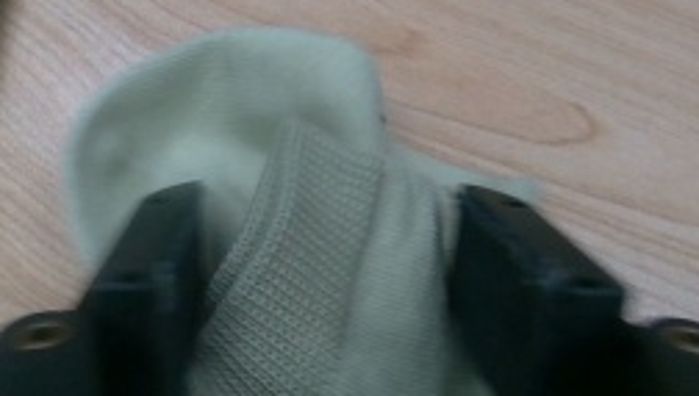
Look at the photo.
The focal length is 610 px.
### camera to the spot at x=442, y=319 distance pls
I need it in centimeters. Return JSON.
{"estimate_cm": 9.3}

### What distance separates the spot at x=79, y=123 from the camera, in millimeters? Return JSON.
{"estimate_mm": 98}

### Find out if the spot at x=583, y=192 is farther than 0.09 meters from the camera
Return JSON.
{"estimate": true}

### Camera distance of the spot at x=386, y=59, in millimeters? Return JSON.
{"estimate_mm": 139}

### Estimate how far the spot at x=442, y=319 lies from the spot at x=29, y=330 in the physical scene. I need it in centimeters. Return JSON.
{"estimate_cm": 5.8}

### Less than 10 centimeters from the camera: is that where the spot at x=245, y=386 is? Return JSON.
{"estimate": true}

